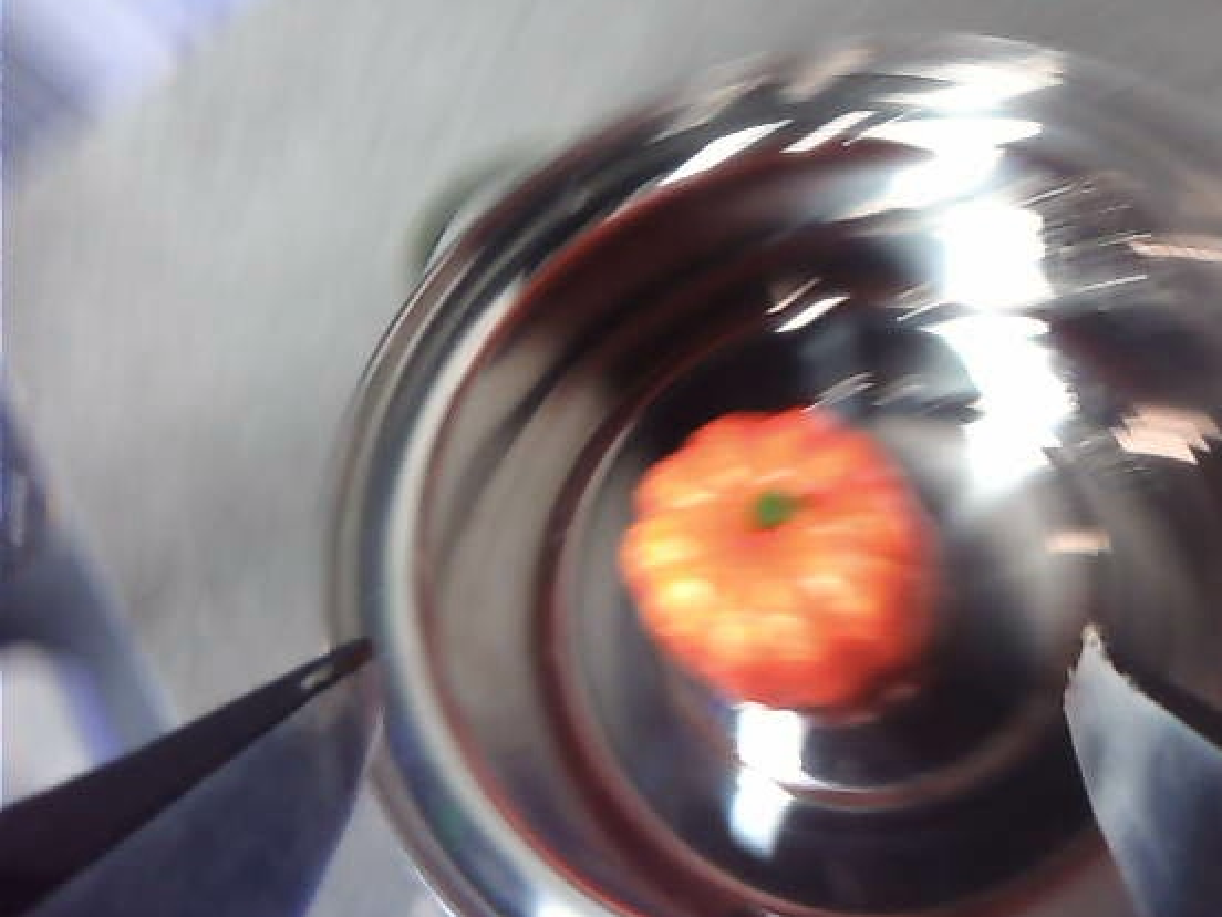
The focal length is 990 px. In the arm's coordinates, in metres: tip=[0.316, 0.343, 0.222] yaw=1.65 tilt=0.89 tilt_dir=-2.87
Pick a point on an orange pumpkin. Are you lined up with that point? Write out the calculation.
Orange pumpkin: pixel (775, 554)
Spot straight below the gripper: (848, 834)
Error right in the image: about -0.009 m
Error up in the image: about 0.056 m
Image right, in the arm's axes = (cos(yaw), sin(yaw)) = (cos(1.65), sin(1.65)) = (-0.079, 0.997)
Image up, in the arm's axes = (-sin(yaw), cos(yaw)) = (-0.997, -0.079)
Move = error right * image right + error up * image up = -0.009 * (-0.079, 0.997) + 0.056 * (-0.997, -0.079) = (-0.055, -0.013) m
Goal = tip + move = (0.316, 0.343) + (-0.055, -0.013) = (0.261, 0.330) m
Length of the move = sqrt((-0.055)^2 + (-0.013)^2) = 0.057 m
Lined up (within 0.02 m)? 0.057 >= 0.02, so no
